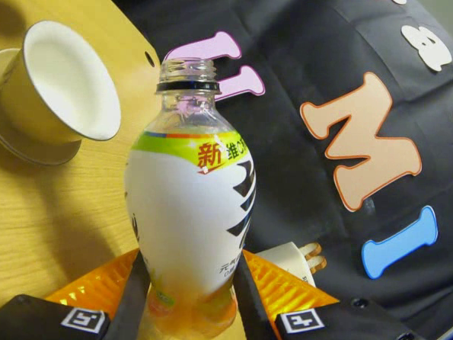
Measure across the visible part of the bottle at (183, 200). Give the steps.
Real size: about 5.4 cm
Opposite edges: (126, 200), (253, 200)
Size in the image = 253 - 126 = 127 px
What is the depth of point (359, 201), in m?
0.615
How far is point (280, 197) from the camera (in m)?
0.694
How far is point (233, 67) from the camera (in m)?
0.777
